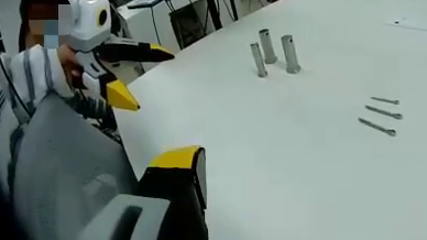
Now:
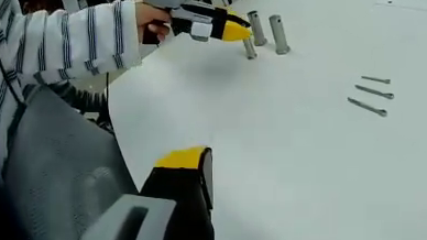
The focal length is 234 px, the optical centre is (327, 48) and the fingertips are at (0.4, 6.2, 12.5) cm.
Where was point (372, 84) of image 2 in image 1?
[381, 104]
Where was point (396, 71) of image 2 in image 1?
[404, 91]
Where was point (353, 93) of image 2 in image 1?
[363, 113]
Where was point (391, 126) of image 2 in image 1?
[399, 145]
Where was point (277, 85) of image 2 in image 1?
[287, 103]
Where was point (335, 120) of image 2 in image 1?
[343, 139]
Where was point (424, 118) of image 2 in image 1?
out of view
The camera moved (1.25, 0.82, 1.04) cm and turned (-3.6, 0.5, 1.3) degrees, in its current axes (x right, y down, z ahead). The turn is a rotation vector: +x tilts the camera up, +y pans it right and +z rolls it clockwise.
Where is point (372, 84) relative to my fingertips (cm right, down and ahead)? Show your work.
Match in image 1: (381, 104)
Lens distortion: small
Corrected for the turn = (381, 104) rotated by (3.6, -0.5, -1.3) degrees = (379, 87)
Disparity in x = 379 − 372 = 7 px, too small to triangulate
Estimated depth ≈ 29.8 cm
Right of the camera ≈ 5.9 cm
Down from the camera ≈ 4.6 cm
Offset = (right, down, depth) − fingertips = (5.9, 4.6, 29.8) − (0.4, 6.2, 12.5) = (5.5, -1.6, 17.3) cm
Between the fingers? no
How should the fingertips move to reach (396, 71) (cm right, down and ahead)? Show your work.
Match in image 1: (404, 91)
Lens distortion: small
Corrected for the turn = (404, 91) rotated by (3.6, -0.5, -1.3) degrees = (402, 74)
Disparity in x = 402 − 396 = 6 px, too small to triangulate
Estimated depth ≈ 31.3 cm
Right of the camera ≈ 9.7 cm
Down from the camera ≈ 3.1 cm
Offset = (right, down, depth) − fingertips = (9.7, 3.1, 31.3) − (0.4, 6.2, 12.5) = (9.3, -3.1, 18.8) cm
Between the fingers? no
